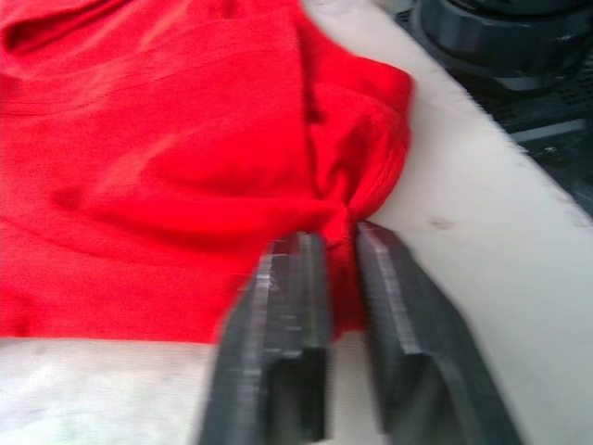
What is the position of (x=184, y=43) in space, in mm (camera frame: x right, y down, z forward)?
(-45, -72, 146)

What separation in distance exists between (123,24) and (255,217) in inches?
5.53

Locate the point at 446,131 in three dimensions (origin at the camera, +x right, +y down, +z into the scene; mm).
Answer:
(51, -31, 123)

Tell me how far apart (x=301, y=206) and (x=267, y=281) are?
33 millimetres

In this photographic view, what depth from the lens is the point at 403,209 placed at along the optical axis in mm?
113

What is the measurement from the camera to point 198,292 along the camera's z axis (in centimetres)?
9.4

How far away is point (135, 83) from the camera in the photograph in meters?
0.142

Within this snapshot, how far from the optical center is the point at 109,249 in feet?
0.336

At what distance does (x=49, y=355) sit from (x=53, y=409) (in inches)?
0.62

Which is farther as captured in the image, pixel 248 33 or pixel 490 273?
pixel 248 33

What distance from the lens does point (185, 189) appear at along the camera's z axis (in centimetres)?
10.4

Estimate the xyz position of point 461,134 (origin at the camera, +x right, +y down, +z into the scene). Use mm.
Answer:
(55, -29, 121)

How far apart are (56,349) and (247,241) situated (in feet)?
0.224

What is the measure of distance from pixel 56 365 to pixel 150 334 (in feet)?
0.122

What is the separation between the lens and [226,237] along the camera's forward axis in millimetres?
97

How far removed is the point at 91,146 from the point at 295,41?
0.082 metres

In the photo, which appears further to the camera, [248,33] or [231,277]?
[248,33]

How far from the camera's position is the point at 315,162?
0.105m

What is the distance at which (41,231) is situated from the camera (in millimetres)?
111

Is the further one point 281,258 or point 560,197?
point 560,197

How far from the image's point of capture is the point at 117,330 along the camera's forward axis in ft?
0.315
